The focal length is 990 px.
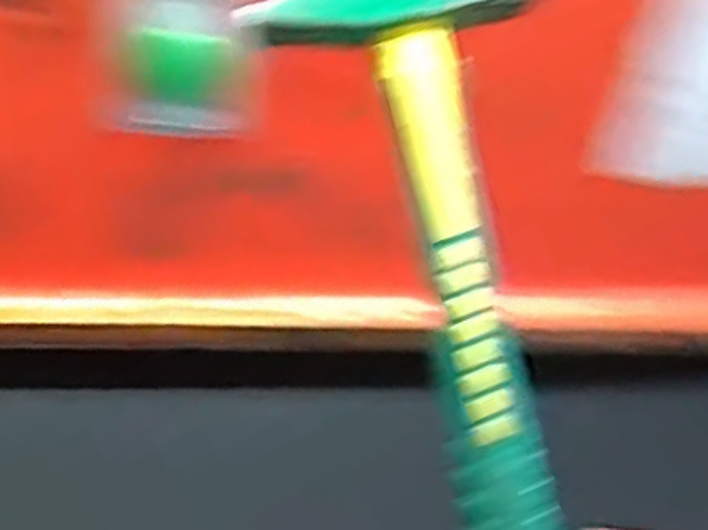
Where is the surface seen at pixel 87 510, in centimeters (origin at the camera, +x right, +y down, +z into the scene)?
(-18.2, 16.7, 64.3)

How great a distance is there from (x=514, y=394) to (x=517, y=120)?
754mm

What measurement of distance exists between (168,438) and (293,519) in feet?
0.33

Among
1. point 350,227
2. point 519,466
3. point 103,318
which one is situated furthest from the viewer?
point 103,318

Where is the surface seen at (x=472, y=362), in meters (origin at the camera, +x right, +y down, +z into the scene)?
(0.039, 0.034, 0.342)

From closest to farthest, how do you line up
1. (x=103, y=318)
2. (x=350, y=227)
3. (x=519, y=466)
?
(x=519, y=466) < (x=350, y=227) < (x=103, y=318)

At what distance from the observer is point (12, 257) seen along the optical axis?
64.6 centimetres

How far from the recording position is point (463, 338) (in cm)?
34.2

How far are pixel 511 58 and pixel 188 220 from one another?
20.24 inches

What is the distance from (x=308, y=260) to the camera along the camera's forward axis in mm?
598

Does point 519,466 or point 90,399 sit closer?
point 519,466

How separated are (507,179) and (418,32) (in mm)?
756

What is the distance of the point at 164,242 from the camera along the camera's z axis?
0.62m

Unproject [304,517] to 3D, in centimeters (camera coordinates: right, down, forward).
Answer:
(-3.1, 15.8, 60.7)

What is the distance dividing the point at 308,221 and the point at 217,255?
7.0 cm

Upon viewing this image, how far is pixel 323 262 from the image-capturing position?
0.59 metres

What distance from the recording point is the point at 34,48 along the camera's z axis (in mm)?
590

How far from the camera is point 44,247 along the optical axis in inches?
25.23

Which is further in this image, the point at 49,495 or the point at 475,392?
the point at 49,495

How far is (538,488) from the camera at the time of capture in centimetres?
34.2

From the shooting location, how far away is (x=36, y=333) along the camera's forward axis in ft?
2.10

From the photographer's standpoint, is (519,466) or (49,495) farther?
(49,495)

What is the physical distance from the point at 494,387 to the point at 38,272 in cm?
40.4
